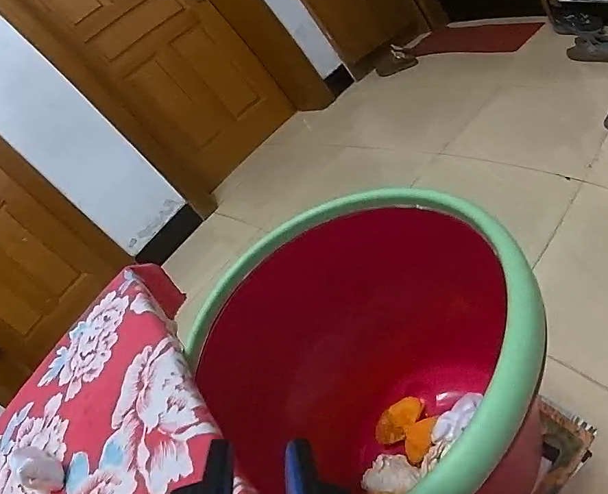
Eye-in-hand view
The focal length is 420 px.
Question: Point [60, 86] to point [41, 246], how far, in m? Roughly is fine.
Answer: 0.78 meters

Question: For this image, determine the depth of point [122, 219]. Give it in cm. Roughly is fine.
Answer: 174 centimeters

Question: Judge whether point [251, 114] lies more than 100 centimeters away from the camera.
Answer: yes

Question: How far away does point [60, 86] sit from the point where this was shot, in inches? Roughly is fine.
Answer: 58 inches

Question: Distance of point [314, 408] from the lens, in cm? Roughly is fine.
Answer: 38 centimeters

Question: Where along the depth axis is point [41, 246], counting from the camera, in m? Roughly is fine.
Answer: 1.75 meters

